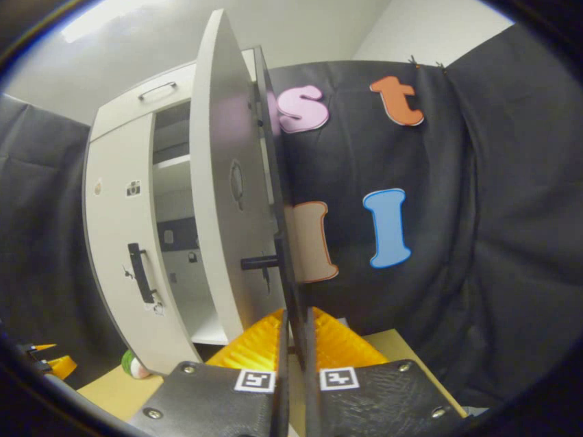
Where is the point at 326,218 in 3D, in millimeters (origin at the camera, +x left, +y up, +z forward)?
(-122, -1, 762)

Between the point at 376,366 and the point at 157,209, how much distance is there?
33.34 inches

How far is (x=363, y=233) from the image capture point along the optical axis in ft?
2.468

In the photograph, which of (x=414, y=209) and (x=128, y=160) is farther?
(x=414, y=209)

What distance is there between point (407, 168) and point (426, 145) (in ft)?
0.483

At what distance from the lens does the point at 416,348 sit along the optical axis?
32.43 inches

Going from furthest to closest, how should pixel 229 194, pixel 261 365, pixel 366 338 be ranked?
pixel 366 338
pixel 229 194
pixel 261 365

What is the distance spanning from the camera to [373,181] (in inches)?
28.74

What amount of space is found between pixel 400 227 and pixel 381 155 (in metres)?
0.304

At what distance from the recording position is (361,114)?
2.346ft

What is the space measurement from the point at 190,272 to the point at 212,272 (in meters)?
0.706

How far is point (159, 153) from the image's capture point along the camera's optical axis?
672mm

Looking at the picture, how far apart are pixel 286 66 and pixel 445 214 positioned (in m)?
0.993

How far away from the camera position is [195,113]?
13.3cm

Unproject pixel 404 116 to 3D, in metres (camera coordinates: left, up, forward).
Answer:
(-0.432, 0.448, 0.679)

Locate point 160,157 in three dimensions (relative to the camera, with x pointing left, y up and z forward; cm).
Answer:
(48.0, 25.1, 67.5)

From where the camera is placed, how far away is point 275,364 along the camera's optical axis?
73 mm

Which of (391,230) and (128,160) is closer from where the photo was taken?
(128,160)

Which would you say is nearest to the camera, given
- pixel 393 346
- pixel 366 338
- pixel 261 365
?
pixel 261 365

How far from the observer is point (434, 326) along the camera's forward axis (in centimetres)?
80.2

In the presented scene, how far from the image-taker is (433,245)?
710 millimetres

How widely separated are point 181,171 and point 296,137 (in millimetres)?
461

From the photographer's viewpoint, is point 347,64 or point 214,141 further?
point 347,64
